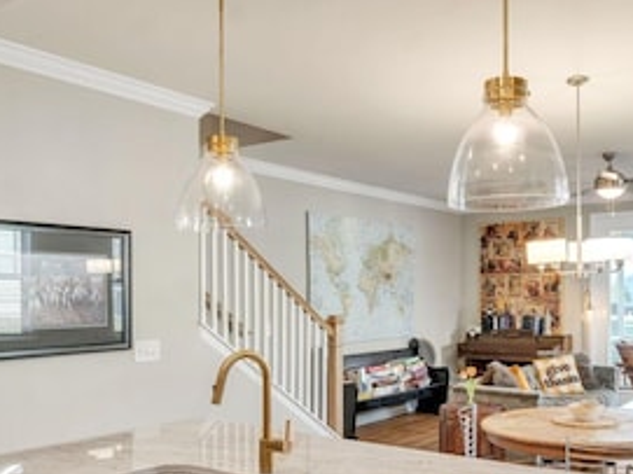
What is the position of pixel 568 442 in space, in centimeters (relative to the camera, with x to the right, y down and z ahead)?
(114, 93, 284)

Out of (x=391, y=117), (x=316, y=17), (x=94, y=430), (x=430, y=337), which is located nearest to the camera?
(x=316, y=17)

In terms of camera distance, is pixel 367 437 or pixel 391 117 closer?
pixel 391 117

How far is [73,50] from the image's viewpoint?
3.60 m

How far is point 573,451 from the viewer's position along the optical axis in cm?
285

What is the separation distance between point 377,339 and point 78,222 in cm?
417

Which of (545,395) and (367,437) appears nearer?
(545,395)

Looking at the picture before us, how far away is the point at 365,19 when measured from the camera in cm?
302

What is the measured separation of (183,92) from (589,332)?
17.9 ft

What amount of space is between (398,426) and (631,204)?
360 cm

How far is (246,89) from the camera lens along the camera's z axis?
4107 millimetres

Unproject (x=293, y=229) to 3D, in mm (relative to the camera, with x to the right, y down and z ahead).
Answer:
(-179, -45, 6638)

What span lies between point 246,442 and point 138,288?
181 centimetres

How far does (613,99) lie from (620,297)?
4018mm

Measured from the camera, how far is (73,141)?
3.82 m

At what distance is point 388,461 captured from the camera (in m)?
2.03

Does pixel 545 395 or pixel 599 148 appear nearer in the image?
pixel 545 395

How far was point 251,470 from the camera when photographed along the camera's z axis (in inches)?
79.1

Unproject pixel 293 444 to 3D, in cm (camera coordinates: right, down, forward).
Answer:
(-7, 71, 228)

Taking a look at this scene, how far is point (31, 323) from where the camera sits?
3.53 metres

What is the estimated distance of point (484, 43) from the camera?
317 centimetres

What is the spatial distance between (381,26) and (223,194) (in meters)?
1.15

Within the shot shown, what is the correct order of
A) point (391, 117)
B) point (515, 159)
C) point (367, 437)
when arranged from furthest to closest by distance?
point (367, 437) → point (391, 117) → point (515, 159)
